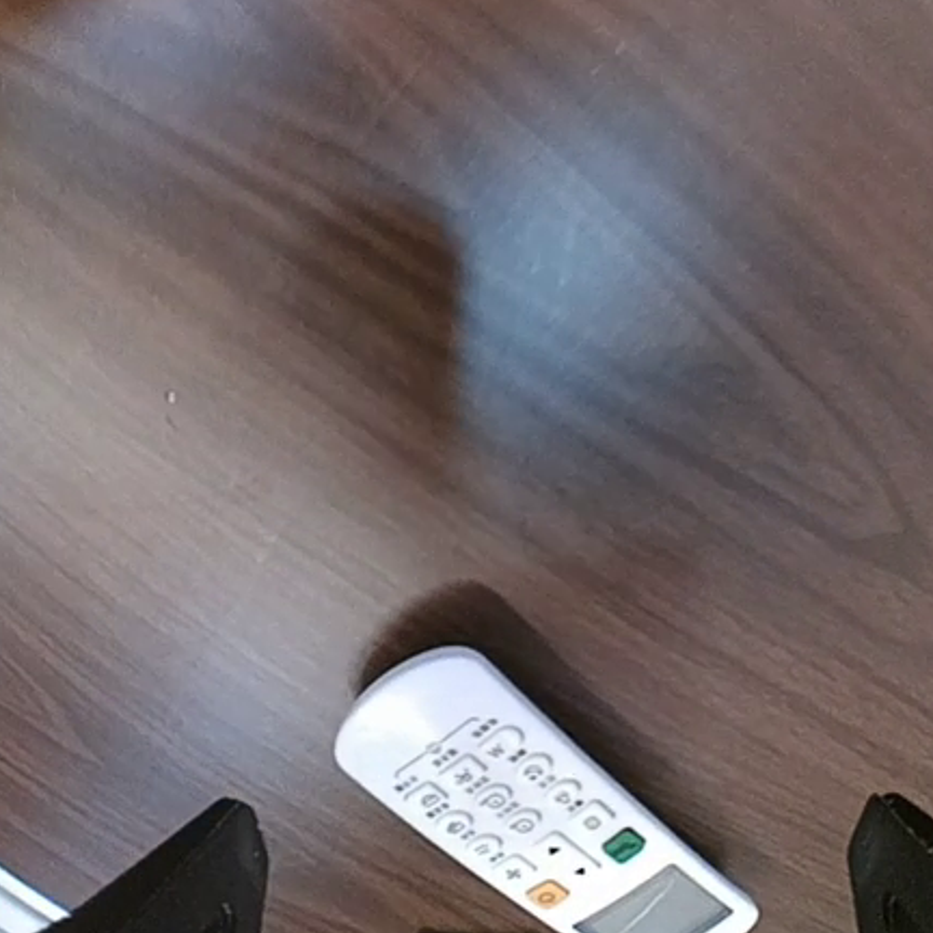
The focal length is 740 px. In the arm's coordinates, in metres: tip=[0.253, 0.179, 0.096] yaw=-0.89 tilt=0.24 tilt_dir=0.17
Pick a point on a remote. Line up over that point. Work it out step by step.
Remote: pixel (439, 739)
Going straight down, the gripper lands at: (515, 607)
Gap right in the picture ≈ -0.020 m
Gap up in the picture ≈ -0.023 m
Picture right, in the arm's axes = (cos(yaw), sin(yaw)) = (cos(-0.89), sin(-0.89)) = (0.629, -0.777)
Picture up, in the arm's axes = (-sin(yaw), cos(yaw)) = (0.777, 0.629)
Move = gap right · picture right + gap up · picture up = -0.020 · (0.629, -0.777) + (-0.023) · (0.777, 0.629) = (-0.030, 0.001) m
New position = tip + move = (0.253, 0.179) + (-0.030, 0.001) = (0.223, 0.180) m
Length of the move = √((-0.030)² + 0.001²) = 0.030 m
Lined up before the move (within 0.02 m)? 0.030 ≥ 0.02, so no
